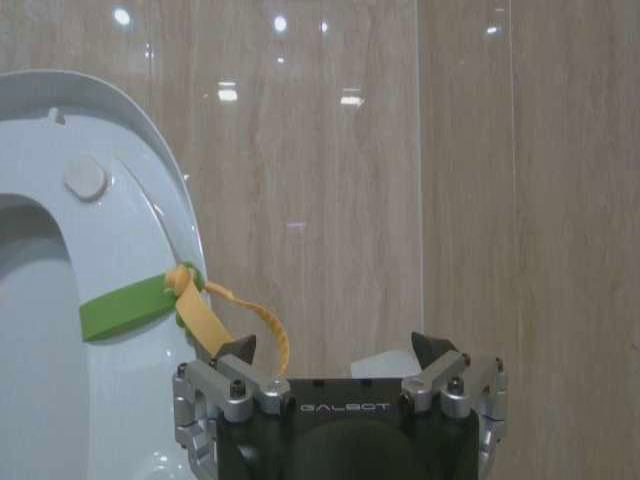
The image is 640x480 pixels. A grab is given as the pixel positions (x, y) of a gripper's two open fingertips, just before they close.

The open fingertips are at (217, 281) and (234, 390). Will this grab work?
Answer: No

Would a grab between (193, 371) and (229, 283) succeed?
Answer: Yes

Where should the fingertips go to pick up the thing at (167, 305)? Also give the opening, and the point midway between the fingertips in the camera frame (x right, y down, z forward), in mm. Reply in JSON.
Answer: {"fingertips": [[187, 343], [218, 276]], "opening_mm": 42, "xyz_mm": [-88, 36, 241]}

